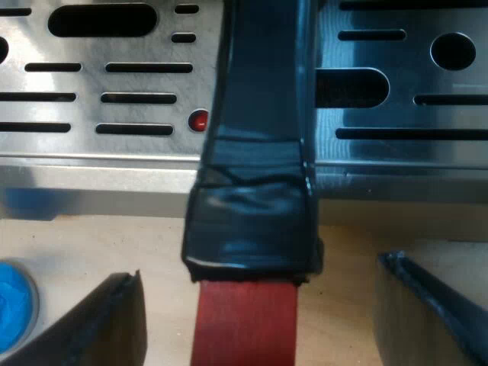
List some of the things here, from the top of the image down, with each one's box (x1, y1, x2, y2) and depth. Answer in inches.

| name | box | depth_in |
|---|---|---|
| black and red handle | [182, 0, 323, 366] | 3.4 |
| blue round lid | [0, 262, 34, 353] | 9.6 |

